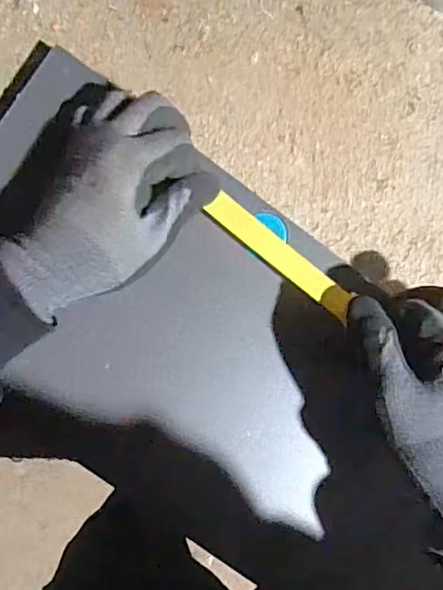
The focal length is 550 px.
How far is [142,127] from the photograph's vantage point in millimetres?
338

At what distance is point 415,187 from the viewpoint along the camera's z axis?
0.439 m

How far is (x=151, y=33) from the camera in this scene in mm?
431

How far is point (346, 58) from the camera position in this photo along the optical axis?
0.441 metres

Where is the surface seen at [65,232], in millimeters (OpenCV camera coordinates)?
(-89, -36, 313)

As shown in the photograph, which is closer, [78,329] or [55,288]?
[55,288]

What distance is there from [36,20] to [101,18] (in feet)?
0.160

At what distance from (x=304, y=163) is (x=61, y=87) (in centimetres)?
18.7

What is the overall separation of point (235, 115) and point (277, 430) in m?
0.243

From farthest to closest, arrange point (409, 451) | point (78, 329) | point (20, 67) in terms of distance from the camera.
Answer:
point (20, 67) > point (78, 329) > point (409, 451)

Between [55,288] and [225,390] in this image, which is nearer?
[55,288]

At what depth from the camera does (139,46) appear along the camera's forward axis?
1.411 ft

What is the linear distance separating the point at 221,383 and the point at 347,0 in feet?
1.023

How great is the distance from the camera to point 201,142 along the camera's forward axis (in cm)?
42.9

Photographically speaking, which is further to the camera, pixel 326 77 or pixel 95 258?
pixel 326 77

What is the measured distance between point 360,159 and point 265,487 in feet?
0.861

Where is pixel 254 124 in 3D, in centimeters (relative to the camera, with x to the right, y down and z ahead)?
(2.5, -13.1, 43.4)

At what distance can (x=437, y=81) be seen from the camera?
44.4cm

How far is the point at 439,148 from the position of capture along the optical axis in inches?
17.43

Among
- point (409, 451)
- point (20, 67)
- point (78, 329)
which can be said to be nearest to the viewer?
point (409, 451)

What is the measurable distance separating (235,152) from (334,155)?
0.078m

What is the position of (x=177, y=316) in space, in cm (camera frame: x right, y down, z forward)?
(-3.3, 1.6, 40.3)

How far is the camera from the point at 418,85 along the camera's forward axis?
443 mm
